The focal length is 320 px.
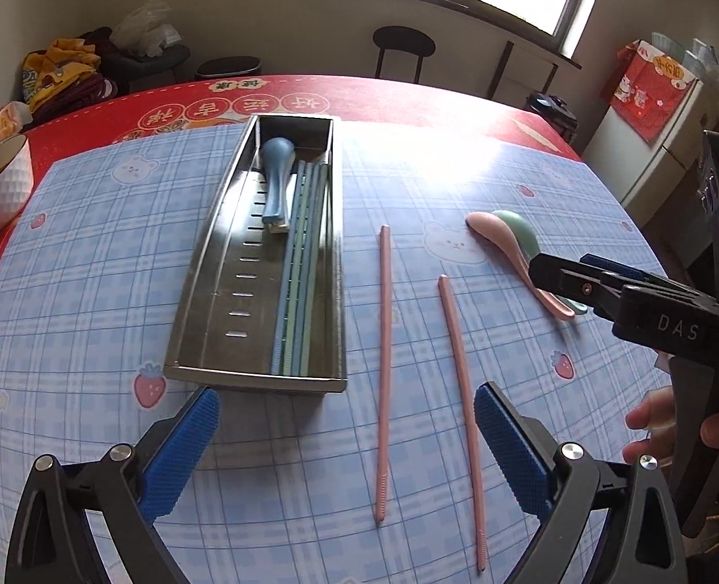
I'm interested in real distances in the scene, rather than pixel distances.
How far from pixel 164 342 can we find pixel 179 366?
0.06 meters

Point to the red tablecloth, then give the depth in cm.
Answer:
(399, 102), 46.3 cm

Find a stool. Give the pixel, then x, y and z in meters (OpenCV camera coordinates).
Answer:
(404, 39), at (0.185, -0.968, 0.928)

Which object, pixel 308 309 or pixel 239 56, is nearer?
pixel 308 309

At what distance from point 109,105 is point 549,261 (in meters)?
0.68

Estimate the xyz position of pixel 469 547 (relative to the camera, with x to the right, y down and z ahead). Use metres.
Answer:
(0.073, 0.163, 0.146)

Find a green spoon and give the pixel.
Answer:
(523, 231)

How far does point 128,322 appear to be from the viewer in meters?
0.19

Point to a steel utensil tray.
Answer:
(203, 282)

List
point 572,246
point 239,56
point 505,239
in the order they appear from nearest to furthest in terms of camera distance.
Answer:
point 505,239, point 572,246, point 239,56

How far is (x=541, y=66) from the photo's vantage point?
112.1 centimetres

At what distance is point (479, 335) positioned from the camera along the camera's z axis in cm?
23.6

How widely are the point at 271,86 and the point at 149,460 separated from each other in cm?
54.5

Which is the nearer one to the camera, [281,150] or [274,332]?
[274,332]

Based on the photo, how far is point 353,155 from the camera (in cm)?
34.1

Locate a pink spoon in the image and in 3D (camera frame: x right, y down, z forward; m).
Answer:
(502, 246), at (0.138, -0.043, 0.282)

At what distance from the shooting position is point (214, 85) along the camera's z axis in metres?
0.42

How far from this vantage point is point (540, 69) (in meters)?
1.14

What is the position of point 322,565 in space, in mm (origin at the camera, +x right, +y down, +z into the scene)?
(-19, 156, 130)

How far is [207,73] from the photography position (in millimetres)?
781

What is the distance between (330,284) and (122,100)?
565 millimetres

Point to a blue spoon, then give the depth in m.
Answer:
(277, 179), 0.270 m

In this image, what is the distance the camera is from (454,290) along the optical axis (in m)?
0.26
